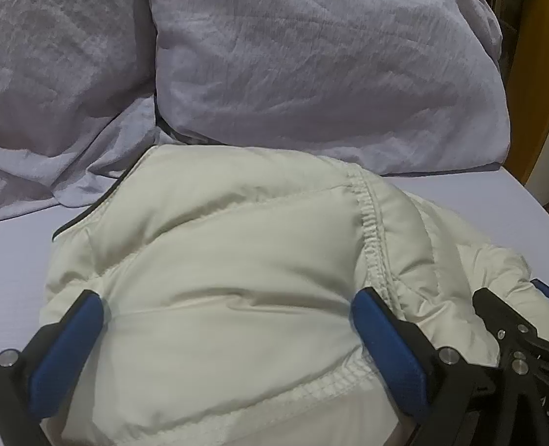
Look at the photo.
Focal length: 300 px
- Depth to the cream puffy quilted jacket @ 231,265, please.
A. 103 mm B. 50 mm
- A
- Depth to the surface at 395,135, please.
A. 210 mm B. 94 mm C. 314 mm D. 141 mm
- C
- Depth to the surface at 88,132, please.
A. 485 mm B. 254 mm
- B
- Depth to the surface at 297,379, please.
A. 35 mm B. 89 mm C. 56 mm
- B
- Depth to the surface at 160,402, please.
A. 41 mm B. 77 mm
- B
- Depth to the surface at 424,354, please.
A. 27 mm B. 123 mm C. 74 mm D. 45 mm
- C
